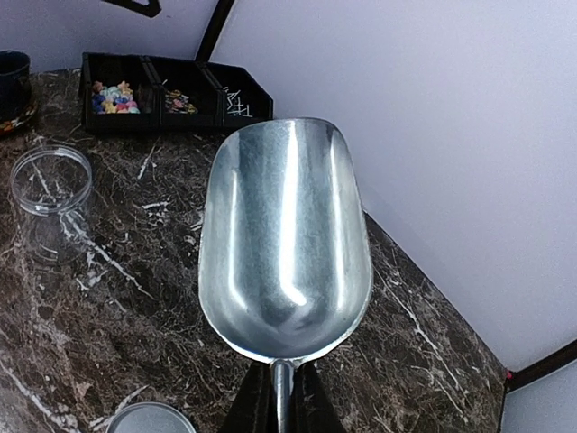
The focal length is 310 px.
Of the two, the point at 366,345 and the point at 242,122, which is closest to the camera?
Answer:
The point at 366,345
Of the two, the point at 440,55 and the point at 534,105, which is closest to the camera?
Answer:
The point at 534,105
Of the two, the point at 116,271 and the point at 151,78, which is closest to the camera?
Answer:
The point at 116,271
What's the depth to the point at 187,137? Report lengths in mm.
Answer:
524 mm
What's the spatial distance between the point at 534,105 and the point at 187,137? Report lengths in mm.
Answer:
630 mm
